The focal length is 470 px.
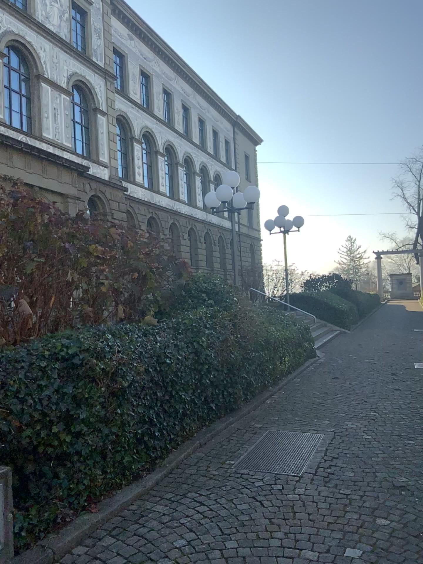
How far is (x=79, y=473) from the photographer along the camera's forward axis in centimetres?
353

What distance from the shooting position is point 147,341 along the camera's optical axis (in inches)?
188

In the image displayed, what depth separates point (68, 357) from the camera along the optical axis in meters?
3.76

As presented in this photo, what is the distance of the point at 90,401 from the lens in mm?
3707

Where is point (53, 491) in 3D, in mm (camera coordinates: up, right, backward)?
(-1540, -1127, -3361)

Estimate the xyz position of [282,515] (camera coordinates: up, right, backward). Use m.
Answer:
(-1.76, 0.52, -3.44)

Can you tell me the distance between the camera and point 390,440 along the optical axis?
491 cm

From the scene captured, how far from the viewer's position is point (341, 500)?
12.0 ft

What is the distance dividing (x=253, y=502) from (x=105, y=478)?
1.18 meters

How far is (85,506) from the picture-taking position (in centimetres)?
350

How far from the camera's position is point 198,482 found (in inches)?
160

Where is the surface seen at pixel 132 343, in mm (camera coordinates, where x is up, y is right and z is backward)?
(-640, -739, -4438)

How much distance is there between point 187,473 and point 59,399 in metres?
1.47

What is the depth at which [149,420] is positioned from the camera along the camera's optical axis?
15.1ft
